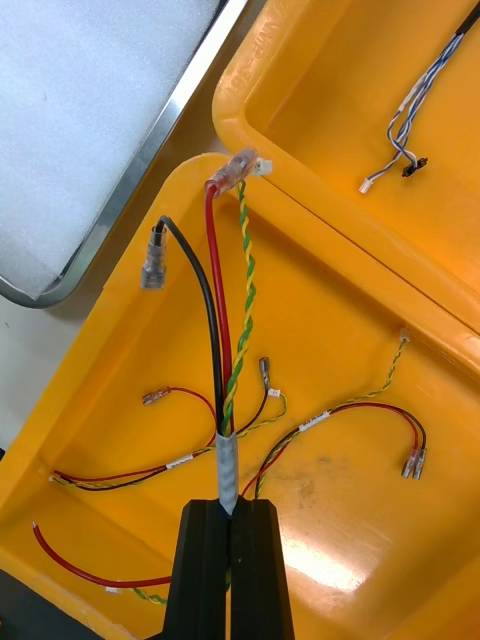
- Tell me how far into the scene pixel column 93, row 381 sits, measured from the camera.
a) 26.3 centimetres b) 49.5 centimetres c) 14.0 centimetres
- a) 26.3 centimetres
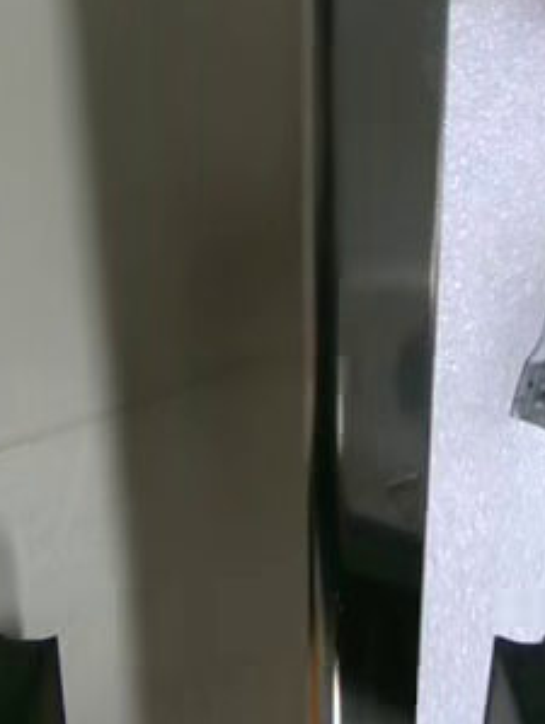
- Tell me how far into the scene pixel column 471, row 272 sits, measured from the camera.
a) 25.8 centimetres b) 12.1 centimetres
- b) 12.1 centimetres
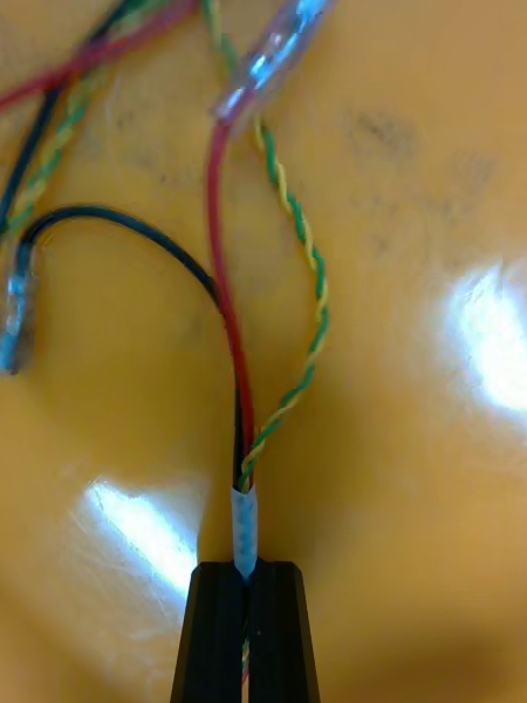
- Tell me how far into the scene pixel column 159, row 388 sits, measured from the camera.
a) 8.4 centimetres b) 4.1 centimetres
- a) 8.4 centimetres
